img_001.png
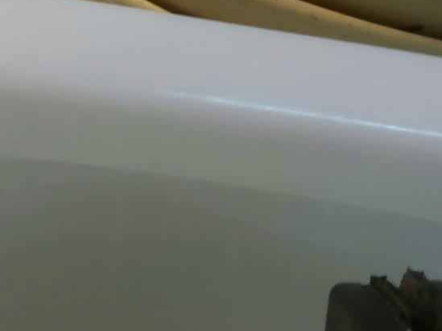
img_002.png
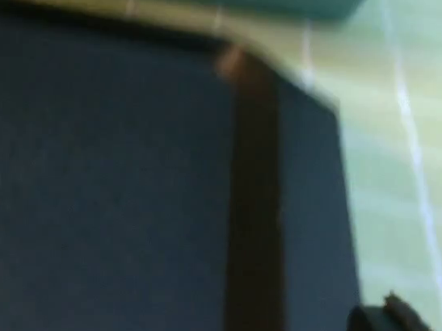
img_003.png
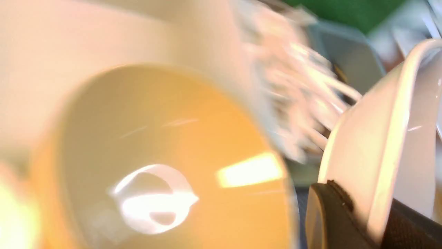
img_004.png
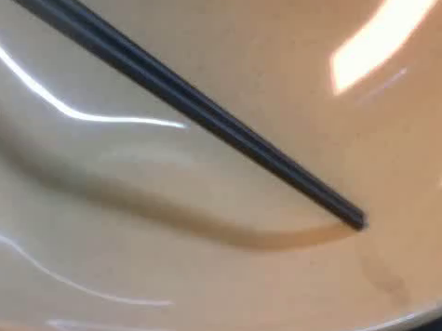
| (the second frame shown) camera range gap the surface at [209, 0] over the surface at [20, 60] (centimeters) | 5.3 |
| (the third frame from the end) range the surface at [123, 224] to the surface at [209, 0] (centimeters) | 16.6 |
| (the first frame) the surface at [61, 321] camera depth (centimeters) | 20.7 |
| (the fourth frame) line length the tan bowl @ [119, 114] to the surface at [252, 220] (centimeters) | 6.6 |
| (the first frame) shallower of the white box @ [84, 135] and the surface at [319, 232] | white box @ [84, 135] |
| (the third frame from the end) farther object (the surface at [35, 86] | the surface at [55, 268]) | surface at [35, 86] |
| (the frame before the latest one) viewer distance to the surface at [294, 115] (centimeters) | 48.9 |
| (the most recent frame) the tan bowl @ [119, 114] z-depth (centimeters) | 30.8 |
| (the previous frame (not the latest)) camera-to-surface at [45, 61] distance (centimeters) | 40.4 |
